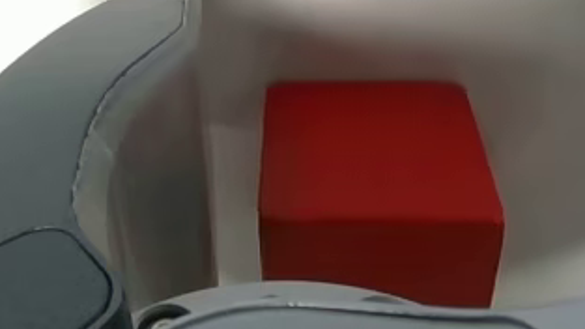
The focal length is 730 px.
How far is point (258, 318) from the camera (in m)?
0.06
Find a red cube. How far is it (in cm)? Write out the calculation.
Position in the image: (376, 184)
Edge pixels: (260, 194), (496, 194)
Size in pixels = 496 - 260 = 236 px
Physical size ≈ 3.9 cm
Depth = focal length * physical size / size in pixels = 730 * 3.9 / 236 = 12.1 cm
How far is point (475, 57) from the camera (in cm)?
14.5
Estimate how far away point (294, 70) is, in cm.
15.3
